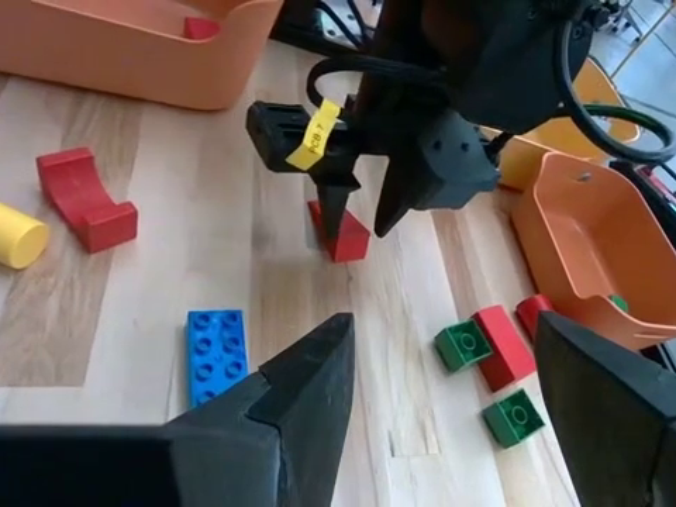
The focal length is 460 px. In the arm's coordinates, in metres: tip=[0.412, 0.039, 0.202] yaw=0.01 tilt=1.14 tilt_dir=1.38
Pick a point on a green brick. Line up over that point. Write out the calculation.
Green brick: pixel (511, 417)
Spot straight below the gripper: below the image
Offset right in the image: about 0.161 m
Offset up in the image: about 0.078 m
Image right, in the arm's axes = (cos(yaw), sin(yaw)) = (cos(0.01), sin(0.01)) = (1.000, 0.010)
Image up, in the arm's axes = (-sin(yaw), cos(yaw)) = (-0.010, 1.000)
Move = offset right * image right + offset up * image up = 0.161 * (1.000, 0.010) + 0.078 * (-0.010, 1.000) = (0.160, 0.080) m
Goal = tip + move = (0.412, 0.039) + (0.160, 0.080) = (0.572, 0.119) m
Length of the move = sqrt(0.160^2 + 0.080^2) = 0.179 m
Already lined up (within 0.02 m)? 0.179 >= 0.02, so no
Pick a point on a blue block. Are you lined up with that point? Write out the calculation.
Blue block: pixel (214, 328)
Spot straight below the gripper: below the image
Offset right in the image: about -0.055 m
Offset up in the image: about 0.094 m
Image right, in the arm's axes = (cos(yaw), sin(yaw)) = (cos(0.01), sin(0.01)) = (1.000, 0.010)
Image up, in the arm's axes = (-sin(yaw), cos(yaw)) = (-0.010, 1.000)
Move = offset right * image right + offset up * image up = -0.055 * (1.000, 0.010) + 0.094 * (-0.010, 1.000) = (-0.056, 0.093) m
Goal = tip + move = (0.412, 0.039) + (-0.056, 0.093) = (0.356, 0.132) m
Length of the move = sqrt((-0.056)^2 + 0.093^2) = 0.109 m
Lined up (within 0.02 m)? 0.109 >= 0.02, so no
